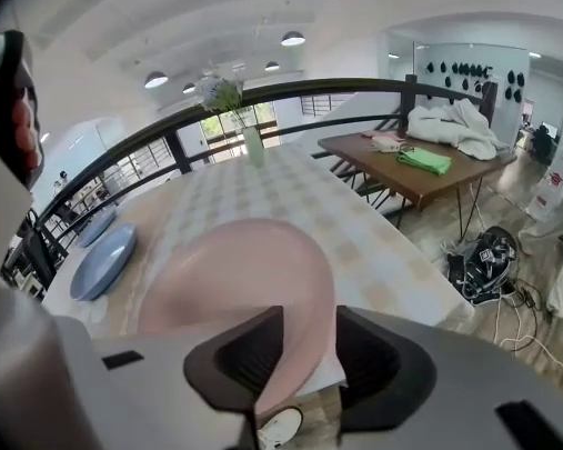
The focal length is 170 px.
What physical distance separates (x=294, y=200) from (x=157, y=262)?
30.4cm

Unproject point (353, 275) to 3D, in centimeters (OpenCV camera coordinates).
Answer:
(8.6, 6.1, 18.6)

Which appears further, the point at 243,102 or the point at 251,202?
the point at 243,102

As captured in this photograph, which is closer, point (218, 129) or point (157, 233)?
point (157, 233)

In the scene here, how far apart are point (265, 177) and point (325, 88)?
26.14 inches

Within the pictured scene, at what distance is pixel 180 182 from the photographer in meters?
0.643

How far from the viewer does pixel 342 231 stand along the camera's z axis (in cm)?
24.4

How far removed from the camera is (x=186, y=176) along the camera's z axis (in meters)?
0.701

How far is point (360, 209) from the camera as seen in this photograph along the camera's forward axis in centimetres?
27.2

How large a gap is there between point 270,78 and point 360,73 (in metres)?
3.852

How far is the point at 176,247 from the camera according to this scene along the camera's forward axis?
0.321 metres

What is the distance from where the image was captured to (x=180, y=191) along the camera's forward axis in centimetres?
56.2

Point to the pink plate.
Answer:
(240, 272)

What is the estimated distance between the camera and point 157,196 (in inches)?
23.91

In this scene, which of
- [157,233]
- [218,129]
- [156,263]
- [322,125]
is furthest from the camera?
[218,129]

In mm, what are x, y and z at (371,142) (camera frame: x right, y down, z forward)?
(372, -355, 605)

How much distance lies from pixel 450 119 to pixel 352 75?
163.87 inches

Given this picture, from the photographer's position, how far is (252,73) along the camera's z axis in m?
4.980
